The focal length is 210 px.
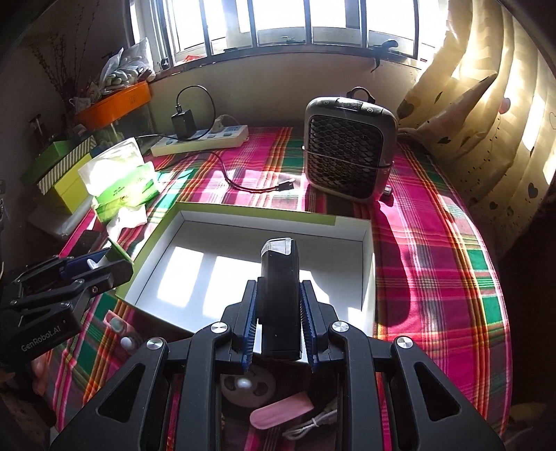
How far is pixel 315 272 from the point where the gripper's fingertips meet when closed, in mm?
94

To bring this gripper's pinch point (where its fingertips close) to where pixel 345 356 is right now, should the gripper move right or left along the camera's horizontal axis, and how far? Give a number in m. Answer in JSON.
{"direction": "right", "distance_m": 0.023}

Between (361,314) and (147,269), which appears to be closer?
(361,314)

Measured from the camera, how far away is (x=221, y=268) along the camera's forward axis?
22.8cm

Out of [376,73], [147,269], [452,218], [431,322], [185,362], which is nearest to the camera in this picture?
[185,362]

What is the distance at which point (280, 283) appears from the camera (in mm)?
107

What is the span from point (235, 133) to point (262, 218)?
287 millimetres

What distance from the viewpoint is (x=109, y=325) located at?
0.164 meters

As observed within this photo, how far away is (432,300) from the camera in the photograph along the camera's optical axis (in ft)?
0.574

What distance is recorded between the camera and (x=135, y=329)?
0.176 meters

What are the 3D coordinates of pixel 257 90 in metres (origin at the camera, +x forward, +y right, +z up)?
(0.488, -0.051, 0.388)

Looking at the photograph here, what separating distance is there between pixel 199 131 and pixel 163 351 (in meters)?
0.536

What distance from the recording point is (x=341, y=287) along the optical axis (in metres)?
0.200

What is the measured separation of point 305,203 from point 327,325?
223mm

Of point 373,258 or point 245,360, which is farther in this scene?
point 373,258

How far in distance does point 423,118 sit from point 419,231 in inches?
12.97

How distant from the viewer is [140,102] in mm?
468

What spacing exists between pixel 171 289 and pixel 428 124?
552mm

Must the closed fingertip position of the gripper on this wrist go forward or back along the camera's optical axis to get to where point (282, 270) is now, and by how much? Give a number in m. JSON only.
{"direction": "back", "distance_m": 0.019}

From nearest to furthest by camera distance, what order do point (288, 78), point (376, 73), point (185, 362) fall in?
point (185, 362)
point (376, 73)
point (288, 78)

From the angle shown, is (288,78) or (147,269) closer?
(147,269)

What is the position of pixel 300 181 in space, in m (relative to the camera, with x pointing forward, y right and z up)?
(0.323, 0.038, 0.078)

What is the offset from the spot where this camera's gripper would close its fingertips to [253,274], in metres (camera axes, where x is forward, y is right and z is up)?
(0.090, -0.025, -0.008)

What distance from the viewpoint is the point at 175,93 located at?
0.516m

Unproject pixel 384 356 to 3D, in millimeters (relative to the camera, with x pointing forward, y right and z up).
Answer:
(63, 41, -47)

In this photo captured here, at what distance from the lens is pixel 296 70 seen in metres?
0.428

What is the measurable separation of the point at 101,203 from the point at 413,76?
74.7 cm
